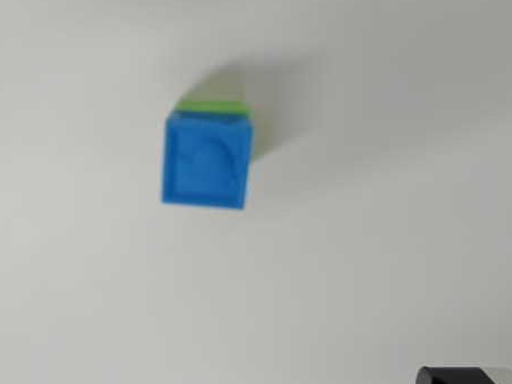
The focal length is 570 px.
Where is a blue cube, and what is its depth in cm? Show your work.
Pixel: (208, 147)
Opposite edges: (165, 156), (248, 161)
Span in pixels = √((248 - 165)² + (161 - 156)²) = 83 px
Actual span ≈ 5.2 cm
Distance = focal length × actual span / span in pixels = 570 × 5.2 / 83 = 35.7 cm
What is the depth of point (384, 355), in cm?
51.1
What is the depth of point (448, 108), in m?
0.45
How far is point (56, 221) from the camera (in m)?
0.48
